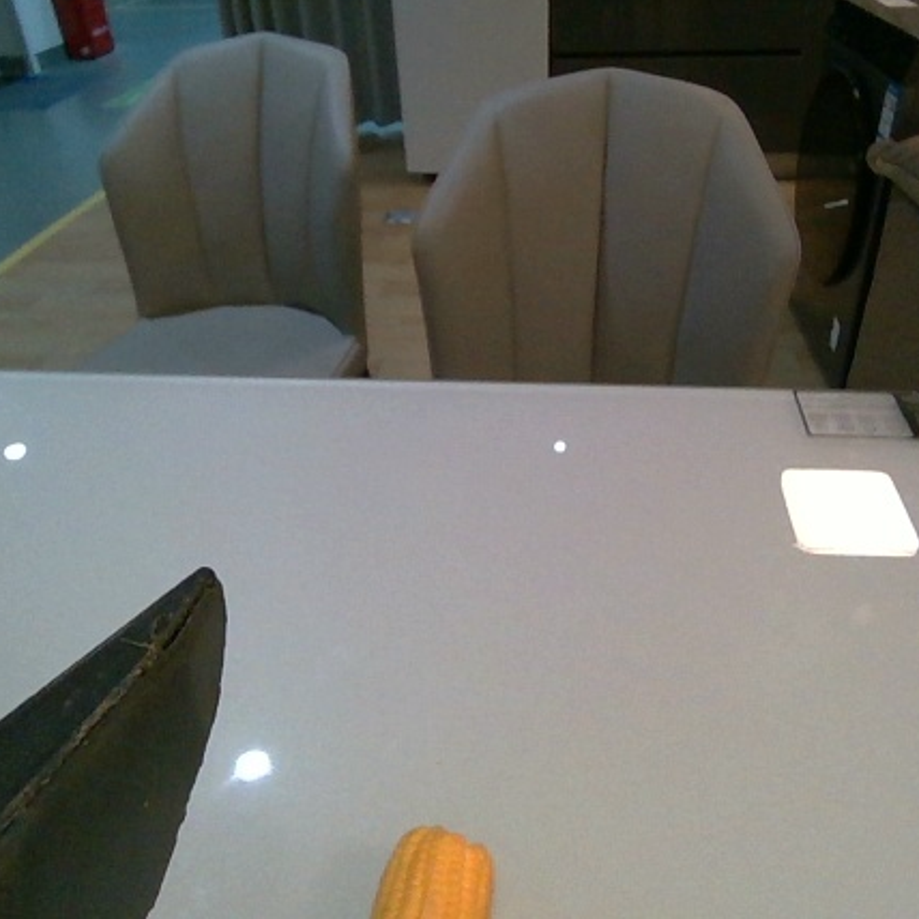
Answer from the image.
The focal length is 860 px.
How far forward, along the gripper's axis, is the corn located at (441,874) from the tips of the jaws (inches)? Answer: 5.5 in
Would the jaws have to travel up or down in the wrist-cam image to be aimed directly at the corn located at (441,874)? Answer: down
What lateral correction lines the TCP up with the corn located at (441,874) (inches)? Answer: left: 1.4 in
